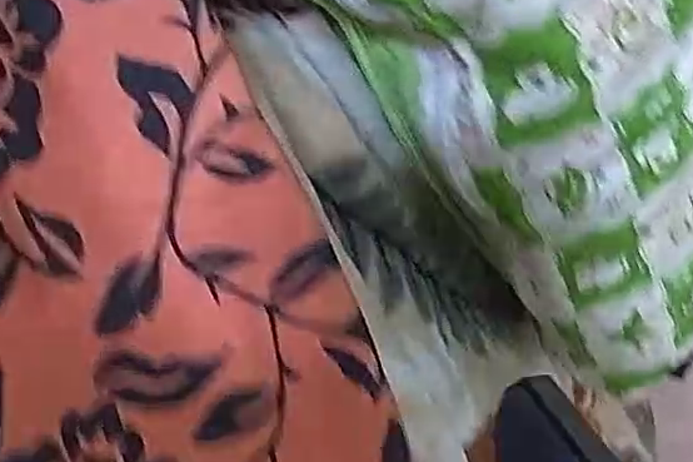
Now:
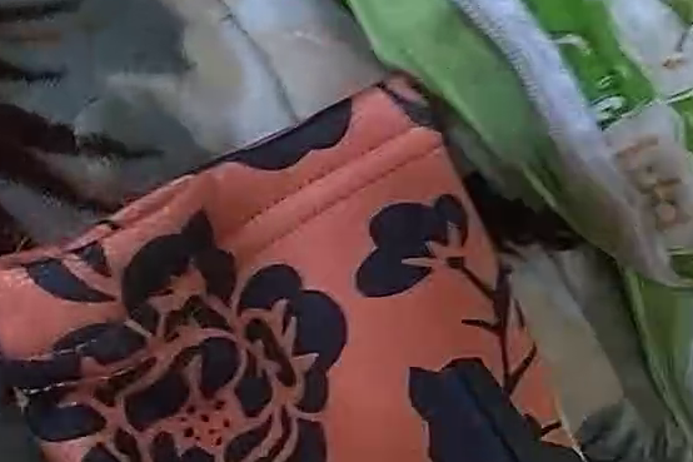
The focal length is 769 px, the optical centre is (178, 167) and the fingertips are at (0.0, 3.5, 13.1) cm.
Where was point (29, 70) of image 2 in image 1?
out of view
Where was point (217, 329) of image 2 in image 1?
out of view
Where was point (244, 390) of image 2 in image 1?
out of view
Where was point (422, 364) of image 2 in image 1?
[126, 53]
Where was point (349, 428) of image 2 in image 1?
[65, 97]
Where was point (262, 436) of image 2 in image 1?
out of view
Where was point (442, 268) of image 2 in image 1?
out of view
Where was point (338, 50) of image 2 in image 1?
out of view
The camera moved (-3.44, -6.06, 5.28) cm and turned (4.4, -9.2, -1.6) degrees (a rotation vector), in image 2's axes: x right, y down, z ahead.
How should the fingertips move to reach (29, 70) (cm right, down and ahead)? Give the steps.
Same point in image 1: out of view, so can't triangulate
Estimated depth ≈ 14.8 cm
Right of the camera = (x - centre x) · depth / focal length = (29 - 178) · 14.8 / 769 = -2.9 cm
Down from the camera = (y - centre y) · depth / focal length = (70 - 167) · 14.8 / 769 = -1.9 cm
Offset = (right, down, depth) - fingertips = (-2.9, -1.9, 14.8) - (0.0, 3.5, 13.1) = (-2.9, -5.4, 1.7) cm
Between the fingers? no
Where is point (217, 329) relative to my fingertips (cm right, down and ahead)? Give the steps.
Same point in image 1: out of view, so can't triangulate
Estimated depth ≈ 13.9 cm
Right of the camera = (x - centre x) · depth / focal length = (217 - 178) · 13.9 / 769 = 0.7 cm
Down from the camera = (y - centre y) · depth / focal length = (329 - 167) · 13.9 / 769 = 2.9 cm
Offset = (right, down, depth) - fingertips = (0.7, 2.9, 13.9) - (0.0, 3.5, 13.1) = (0.7, -0.6, 0.8) cm
Between the fingers? maybe
